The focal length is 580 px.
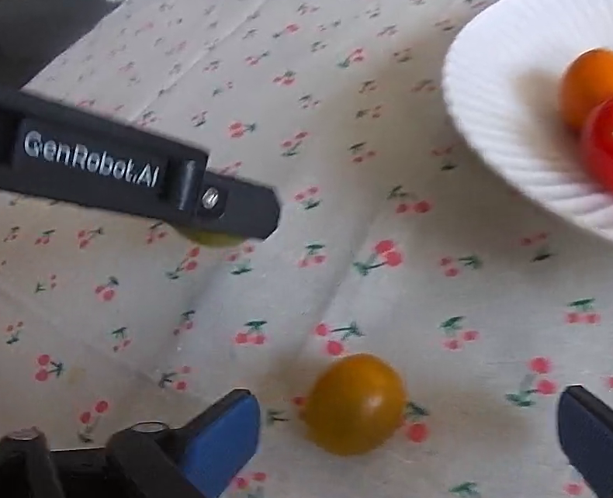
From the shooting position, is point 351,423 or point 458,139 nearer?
point 351,423

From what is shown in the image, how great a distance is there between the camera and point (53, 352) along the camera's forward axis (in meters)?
0.244

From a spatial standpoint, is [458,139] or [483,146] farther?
[458,139]

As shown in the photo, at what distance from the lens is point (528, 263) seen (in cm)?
20.5

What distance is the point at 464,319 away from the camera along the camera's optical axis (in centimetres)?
19.7

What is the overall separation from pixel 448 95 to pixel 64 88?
1.123ft

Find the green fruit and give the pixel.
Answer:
(212, 238)

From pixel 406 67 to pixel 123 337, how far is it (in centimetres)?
20.7

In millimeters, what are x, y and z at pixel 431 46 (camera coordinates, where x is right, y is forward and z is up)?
(71, 321, 120)

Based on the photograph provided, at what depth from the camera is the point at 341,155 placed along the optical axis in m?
0.272

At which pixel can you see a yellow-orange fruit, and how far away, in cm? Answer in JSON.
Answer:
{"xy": [354, 405], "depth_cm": 16.6}

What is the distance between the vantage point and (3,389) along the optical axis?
0.777ft

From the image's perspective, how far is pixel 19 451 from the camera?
8.3 centimetres

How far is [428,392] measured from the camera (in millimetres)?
182

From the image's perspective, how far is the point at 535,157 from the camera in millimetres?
201

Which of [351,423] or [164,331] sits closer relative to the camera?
[351,423]

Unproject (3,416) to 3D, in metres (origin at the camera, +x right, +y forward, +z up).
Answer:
(-0.138, 0.226, -0.072)

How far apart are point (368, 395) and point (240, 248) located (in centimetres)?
10.5

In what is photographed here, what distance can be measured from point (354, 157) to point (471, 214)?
6.7 centimetres
